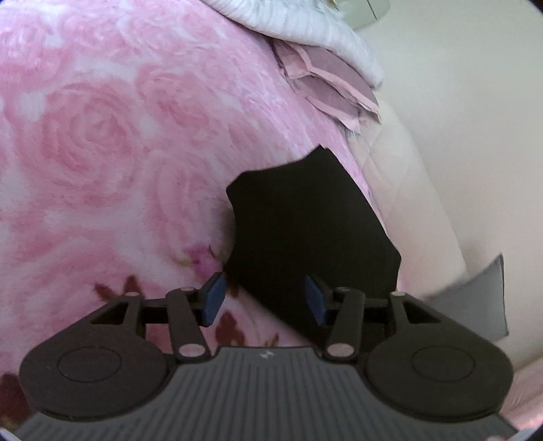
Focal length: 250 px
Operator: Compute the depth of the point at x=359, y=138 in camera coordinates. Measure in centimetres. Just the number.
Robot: 93.3
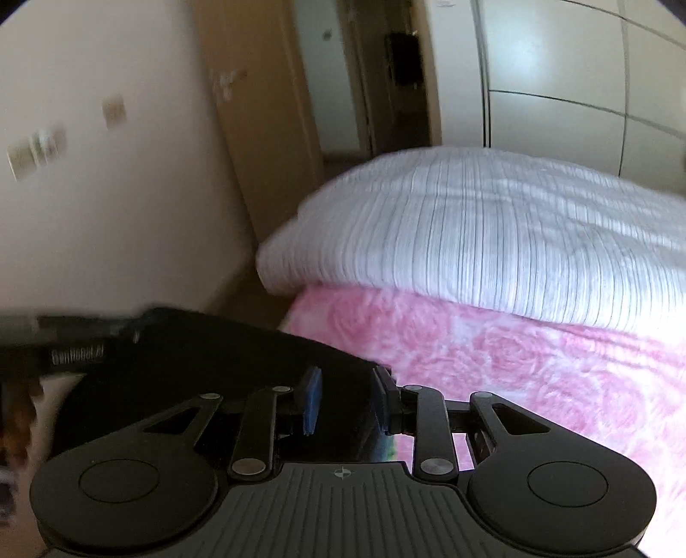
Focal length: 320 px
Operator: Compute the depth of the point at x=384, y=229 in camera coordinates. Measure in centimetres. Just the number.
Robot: 57.8
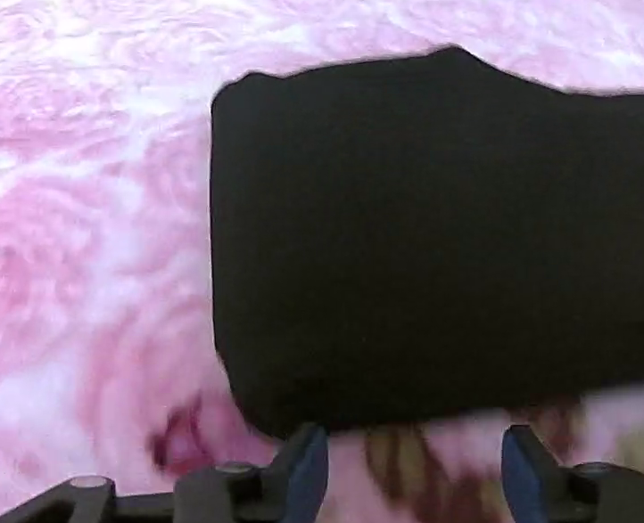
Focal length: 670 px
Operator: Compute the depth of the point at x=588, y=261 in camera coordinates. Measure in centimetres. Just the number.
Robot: 27.0
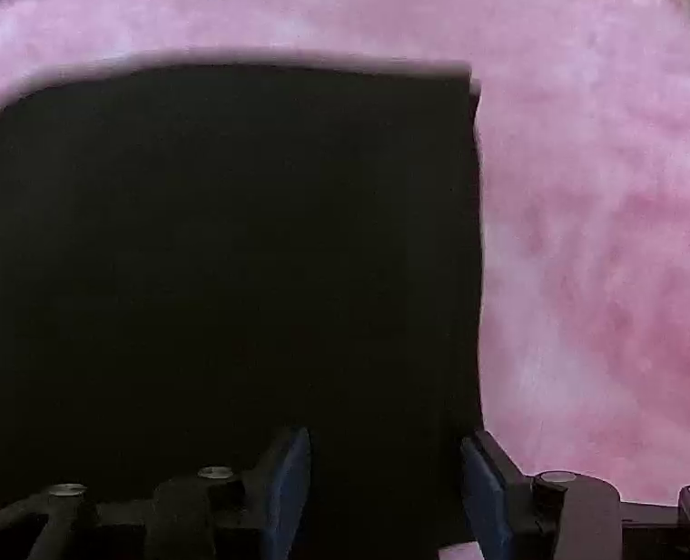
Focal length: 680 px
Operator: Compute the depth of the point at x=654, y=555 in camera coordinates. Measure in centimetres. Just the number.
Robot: 8.2
